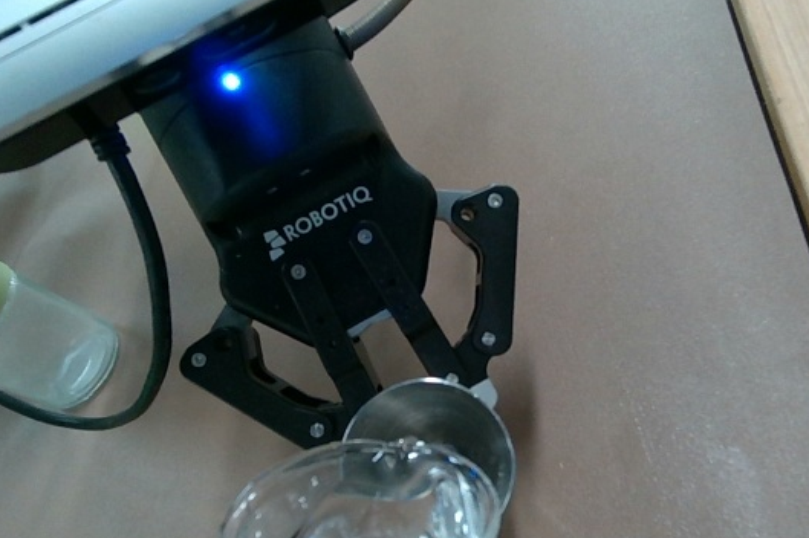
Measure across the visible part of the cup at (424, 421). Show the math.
Physical size ≈ 4.7 cm
Edges: (371, 399), (514, 460)
Apparent size = √((514 − 371)² + (460 − 399)²) = 155 px
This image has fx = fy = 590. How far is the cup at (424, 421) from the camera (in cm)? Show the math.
Depth = focal length × physical size / apparent size = 590 × 4.7 / 155 = 17.9 cm
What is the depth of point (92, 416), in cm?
40.8
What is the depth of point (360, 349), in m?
0.19
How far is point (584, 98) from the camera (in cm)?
35.8
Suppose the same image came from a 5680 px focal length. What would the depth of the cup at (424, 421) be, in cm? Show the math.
Depth = focal length × physical size / apparent size = 5680 × 4.7 / 155 = 172.2 cm
